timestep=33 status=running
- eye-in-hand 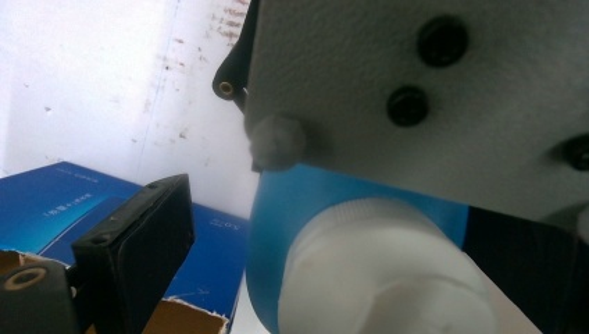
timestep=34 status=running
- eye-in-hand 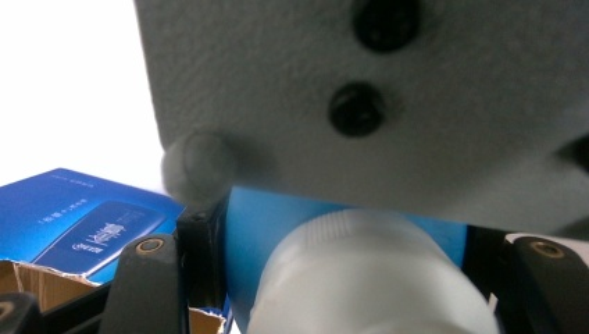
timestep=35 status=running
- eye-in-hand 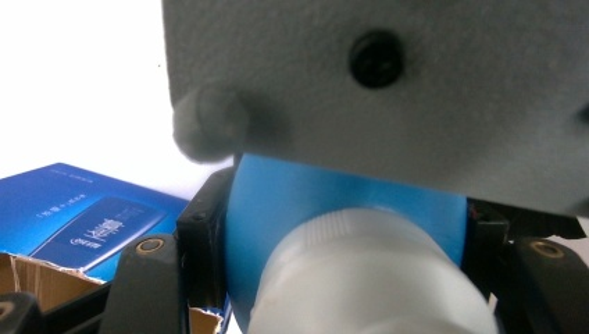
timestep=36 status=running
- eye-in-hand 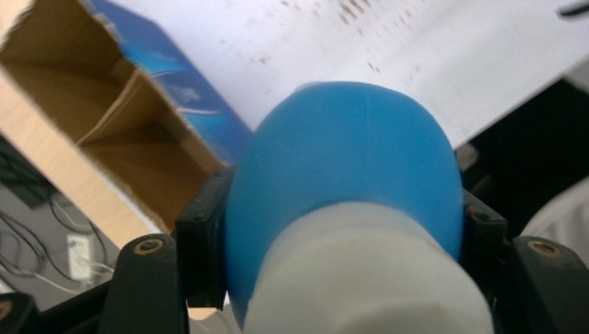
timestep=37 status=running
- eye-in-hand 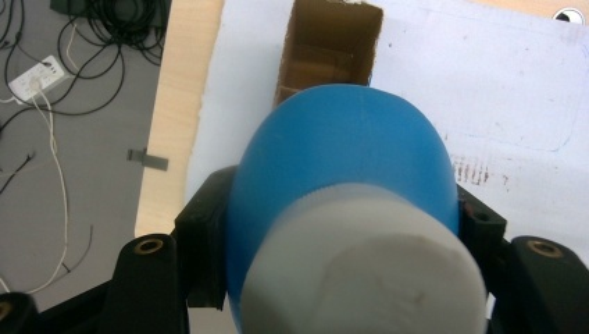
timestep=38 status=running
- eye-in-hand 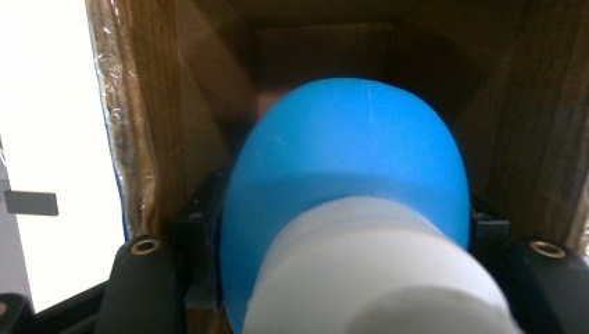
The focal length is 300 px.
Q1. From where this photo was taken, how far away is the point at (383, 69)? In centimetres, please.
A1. about 21.3 cm

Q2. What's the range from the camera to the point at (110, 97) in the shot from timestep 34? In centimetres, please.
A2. about 33.9 cm

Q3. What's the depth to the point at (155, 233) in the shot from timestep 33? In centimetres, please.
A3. about 9.2 cm

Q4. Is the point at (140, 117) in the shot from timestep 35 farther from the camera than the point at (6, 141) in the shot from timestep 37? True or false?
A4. false

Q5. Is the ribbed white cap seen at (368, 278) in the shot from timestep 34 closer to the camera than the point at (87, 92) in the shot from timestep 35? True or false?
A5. true

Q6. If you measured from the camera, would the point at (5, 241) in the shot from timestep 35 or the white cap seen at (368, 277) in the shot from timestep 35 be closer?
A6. the white cap seen at (368, 277) in the shot from timestep 35

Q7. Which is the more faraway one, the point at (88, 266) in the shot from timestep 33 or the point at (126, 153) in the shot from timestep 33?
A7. the point at (126, 153) in the shot from timestep 33

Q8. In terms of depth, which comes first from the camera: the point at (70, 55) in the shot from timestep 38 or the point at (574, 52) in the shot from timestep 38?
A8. the point at (574, 52) in the shot from timestep 38

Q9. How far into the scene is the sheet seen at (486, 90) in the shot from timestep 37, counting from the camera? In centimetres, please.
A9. about 48.8 cm

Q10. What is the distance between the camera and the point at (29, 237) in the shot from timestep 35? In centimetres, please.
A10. about 22.9 cm

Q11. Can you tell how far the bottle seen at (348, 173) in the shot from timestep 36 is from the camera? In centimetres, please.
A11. about 6.9 cm

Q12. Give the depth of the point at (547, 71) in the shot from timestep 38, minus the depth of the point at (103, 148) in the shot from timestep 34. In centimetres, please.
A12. -28.3 cm

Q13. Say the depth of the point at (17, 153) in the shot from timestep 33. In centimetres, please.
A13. about 36.0 cm

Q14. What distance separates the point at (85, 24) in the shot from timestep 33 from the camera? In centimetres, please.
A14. about 32.3 cm

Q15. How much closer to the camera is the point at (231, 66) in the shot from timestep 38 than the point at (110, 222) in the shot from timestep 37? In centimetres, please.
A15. 106.8 cm

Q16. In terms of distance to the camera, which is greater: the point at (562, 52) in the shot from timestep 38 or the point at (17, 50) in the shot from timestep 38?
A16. the point at (17, 50) in the shot from timestep 38

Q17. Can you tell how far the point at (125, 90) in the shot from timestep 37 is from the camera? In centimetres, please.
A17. about 116.4 cm

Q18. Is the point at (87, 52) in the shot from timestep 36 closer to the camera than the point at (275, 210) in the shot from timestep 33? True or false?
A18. false

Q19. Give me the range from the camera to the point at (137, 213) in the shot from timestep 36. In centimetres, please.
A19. about 49.1 cm

